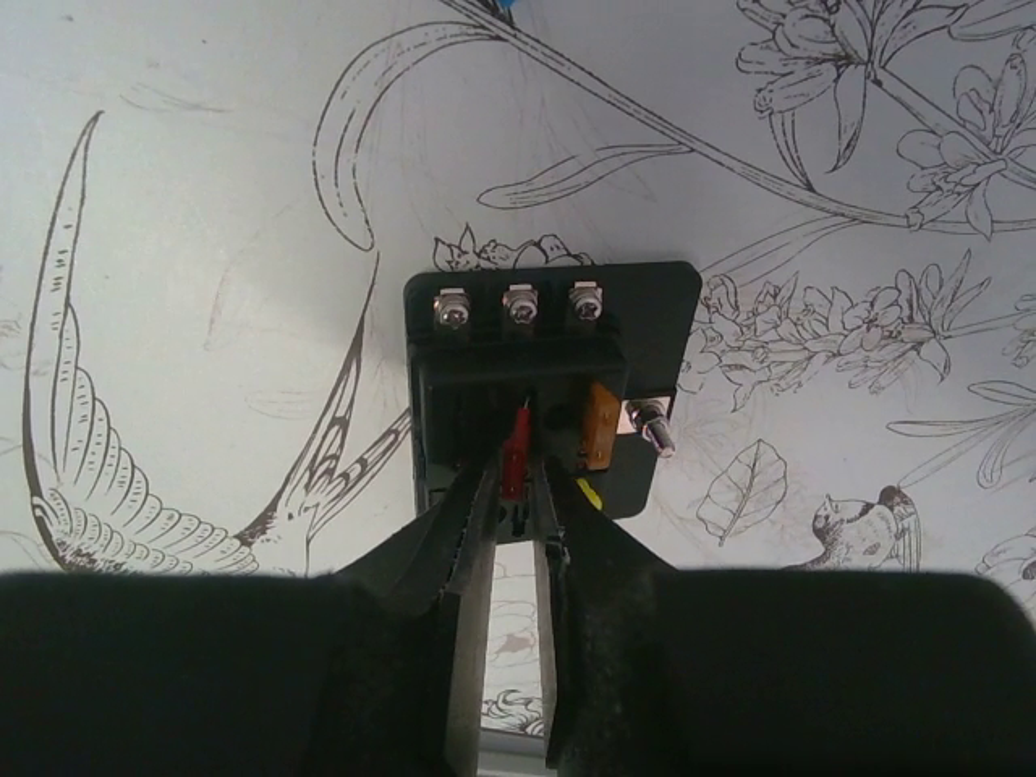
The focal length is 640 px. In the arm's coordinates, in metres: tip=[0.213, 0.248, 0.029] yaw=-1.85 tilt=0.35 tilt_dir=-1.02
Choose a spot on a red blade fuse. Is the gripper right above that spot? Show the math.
Red blade fuse: pixel (515, 449)
Where the gripper would land: (498, 469)
Offset right in the image ≈ 0.004 m
Offset up in the image ≈ 0.008 m
Image right, in the arm's axes = (cos(yaw), sin(yaw)) = (cos(-1.85), sin(-1.85)) = (-0.276, -0.961)
Image up, in the arm's axes = (-sin(yaw), cos(yaw)) = (0.961, -0.276)
Move = offset right × image right + offset up × image up = 0.004 × (-0.276, -0.961) + 0.008 × (0.961, -0.276) = (0.007, -0.006) m
Target = tip + move = (0.213, 0.248) + (0.007, -0.006) = (0.220, 0.242) m
Distance to move = √(0.007² + (-0.006)²) = 0.009 m
Lined up (within 0.02 m)? 0.009 < 0.02, so yes
